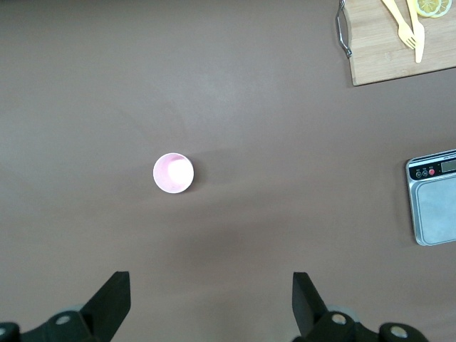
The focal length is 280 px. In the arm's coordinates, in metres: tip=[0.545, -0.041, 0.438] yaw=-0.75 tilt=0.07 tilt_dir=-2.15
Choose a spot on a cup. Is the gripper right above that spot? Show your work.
Cup: at (173, 173)
Spot straight below the gripper: (223, 171)
Gap right in the image ≈ -0.107 m
Gap up in the image ≈ -0.001 m
Image right, in the arm's axes = (cos(yaw), sin(yaw)) = (cos(-0.75), sin(-0.75)) = (0.732, -0.682)
Image up, in the arm's axes = (-sin(yaw), cos(yaw)) = (0.682, 0.732)
Move = gap right × image right + gap up × image up = -0.107 × (0.732, -0.682) + (-0.001) × (0.682, 0.732) = (-0.079, 0.072) m
Goal = tip + move = (0.545, -0.041) + (-0.079, 0.072) = (0.466, 0.031) m
Distance to move = √((-0.079)² + 0.072²) = 0.107 m
Lined up (within 0.02 m)? 0.107 ≥ 0.02, so no
